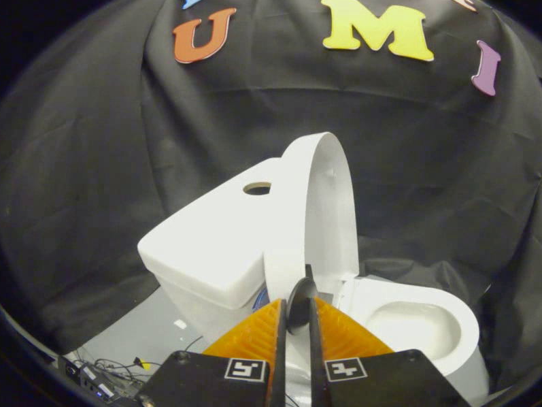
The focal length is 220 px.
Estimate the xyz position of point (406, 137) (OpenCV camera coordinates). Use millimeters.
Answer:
(484, -287, 658)

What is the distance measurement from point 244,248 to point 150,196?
3.470 ft

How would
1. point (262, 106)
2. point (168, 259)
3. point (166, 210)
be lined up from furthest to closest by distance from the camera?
point (166, 210) > point (262, 106) > point (168, 259)

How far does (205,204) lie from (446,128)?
33.19 inches

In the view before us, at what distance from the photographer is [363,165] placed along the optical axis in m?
0.781

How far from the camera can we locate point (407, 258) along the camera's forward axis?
0.925 meters

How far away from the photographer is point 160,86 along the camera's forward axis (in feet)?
2.562

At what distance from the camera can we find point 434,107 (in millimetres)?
542

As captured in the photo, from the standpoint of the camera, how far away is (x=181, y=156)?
0.990 metres

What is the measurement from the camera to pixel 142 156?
923 millimetres

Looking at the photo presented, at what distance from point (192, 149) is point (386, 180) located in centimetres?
86.9

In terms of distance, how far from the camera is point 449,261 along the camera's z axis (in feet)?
2.614

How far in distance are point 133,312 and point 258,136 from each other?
3.770 feet

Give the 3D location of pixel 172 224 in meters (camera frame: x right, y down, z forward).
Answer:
(-0.098, 0.022, 0.200)

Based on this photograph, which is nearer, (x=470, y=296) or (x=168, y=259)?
(x=168, y=259)

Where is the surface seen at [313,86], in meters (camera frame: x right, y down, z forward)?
(0.133, -0.480, 0.666)

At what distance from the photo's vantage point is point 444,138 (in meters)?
0.590

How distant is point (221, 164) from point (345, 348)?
95.8cm

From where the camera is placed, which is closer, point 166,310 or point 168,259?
point 168,259

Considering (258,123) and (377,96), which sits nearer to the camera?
(377,96)

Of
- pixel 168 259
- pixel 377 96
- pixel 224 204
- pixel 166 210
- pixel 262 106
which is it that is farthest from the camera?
pixel 166 210

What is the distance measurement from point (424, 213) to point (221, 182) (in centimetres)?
93.7

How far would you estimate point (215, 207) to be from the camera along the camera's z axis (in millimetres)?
237
